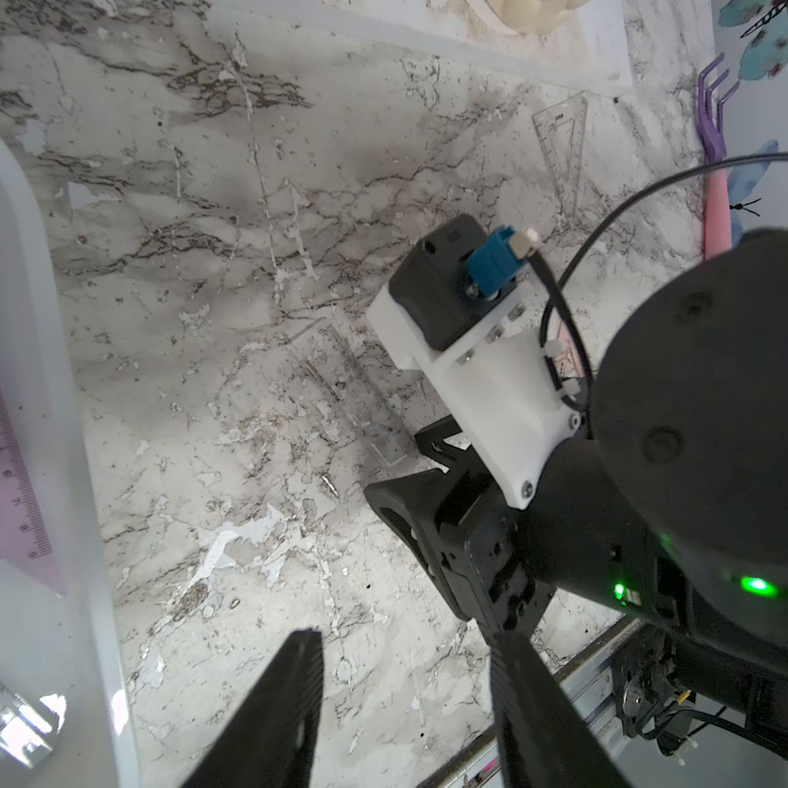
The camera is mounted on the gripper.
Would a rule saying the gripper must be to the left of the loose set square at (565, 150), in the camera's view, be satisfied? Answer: Yes.
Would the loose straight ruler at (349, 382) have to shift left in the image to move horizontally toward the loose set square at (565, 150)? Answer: No.
